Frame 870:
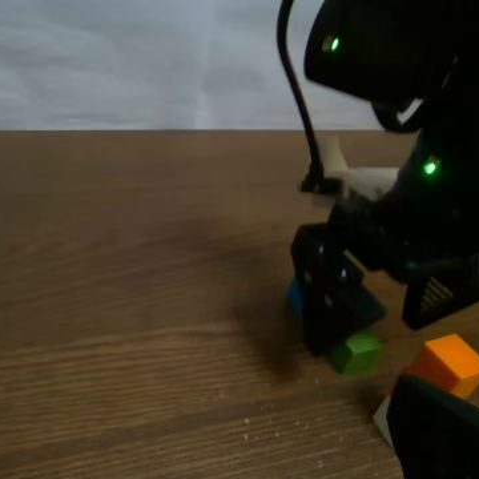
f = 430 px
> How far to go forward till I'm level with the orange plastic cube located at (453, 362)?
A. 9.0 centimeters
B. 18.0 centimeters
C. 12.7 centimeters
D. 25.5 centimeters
C
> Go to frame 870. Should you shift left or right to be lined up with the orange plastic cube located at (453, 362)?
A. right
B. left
A
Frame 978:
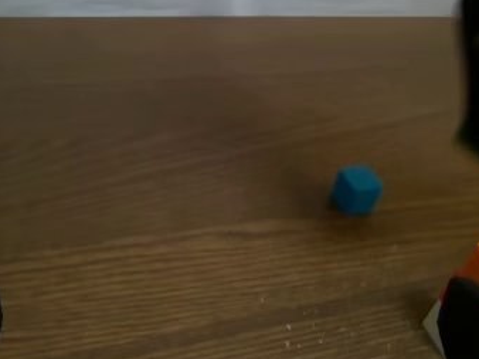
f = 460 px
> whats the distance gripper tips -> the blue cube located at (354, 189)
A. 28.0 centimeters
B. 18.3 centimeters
A
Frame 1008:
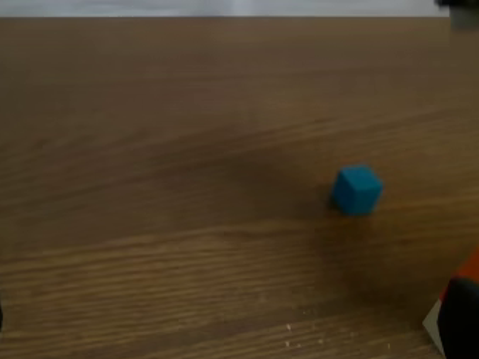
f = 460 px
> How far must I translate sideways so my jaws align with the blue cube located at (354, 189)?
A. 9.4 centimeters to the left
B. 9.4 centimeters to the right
B
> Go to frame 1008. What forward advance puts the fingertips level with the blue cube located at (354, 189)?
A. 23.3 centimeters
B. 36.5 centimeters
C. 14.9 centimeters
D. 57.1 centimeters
A
